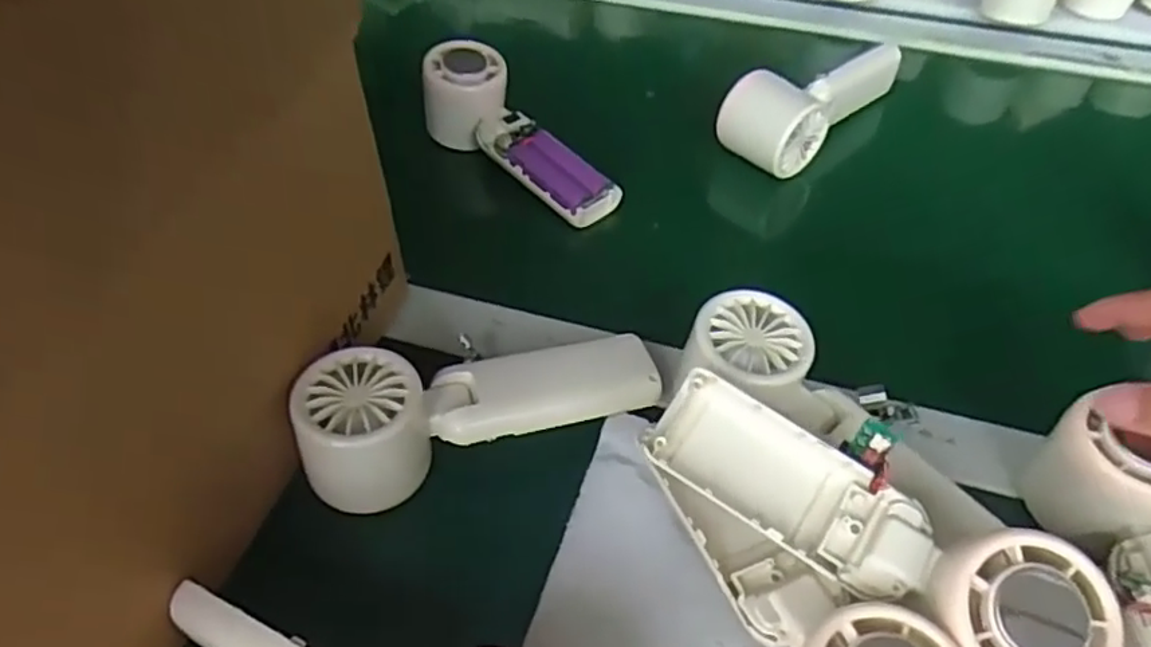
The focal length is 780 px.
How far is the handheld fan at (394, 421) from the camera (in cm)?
36.1
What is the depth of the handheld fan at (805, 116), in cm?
55.4
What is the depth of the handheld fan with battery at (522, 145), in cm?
52.6
